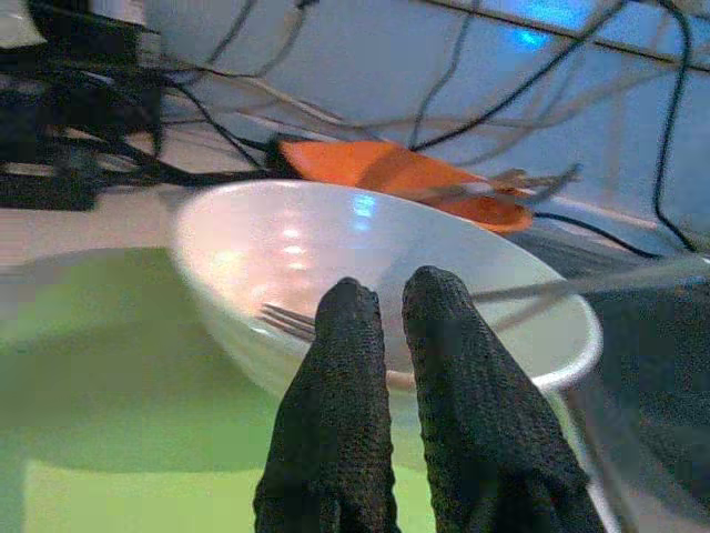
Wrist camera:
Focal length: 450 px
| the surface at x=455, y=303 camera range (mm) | 81 |
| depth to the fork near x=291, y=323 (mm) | 201 |
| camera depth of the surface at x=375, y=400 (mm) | 65 |
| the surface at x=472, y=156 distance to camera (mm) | 494 |
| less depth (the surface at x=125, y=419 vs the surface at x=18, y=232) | surface at x=125, y=419 |
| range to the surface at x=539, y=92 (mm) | 454 |
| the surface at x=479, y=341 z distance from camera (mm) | 71 |
